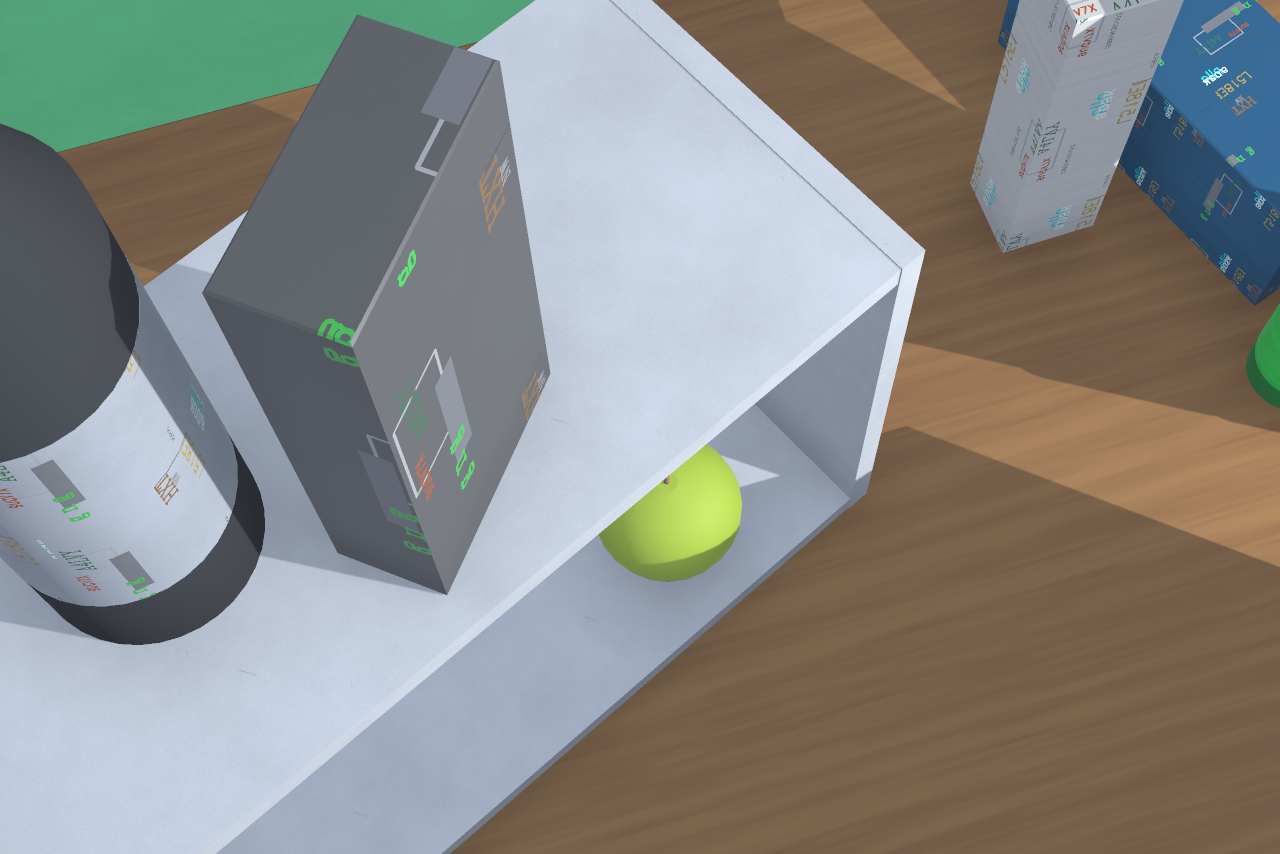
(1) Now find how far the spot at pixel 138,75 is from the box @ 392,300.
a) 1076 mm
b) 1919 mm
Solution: a)
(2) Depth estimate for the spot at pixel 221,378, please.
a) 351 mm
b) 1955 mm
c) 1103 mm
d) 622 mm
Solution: d)
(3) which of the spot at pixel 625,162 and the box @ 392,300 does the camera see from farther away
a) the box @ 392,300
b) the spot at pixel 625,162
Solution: b)
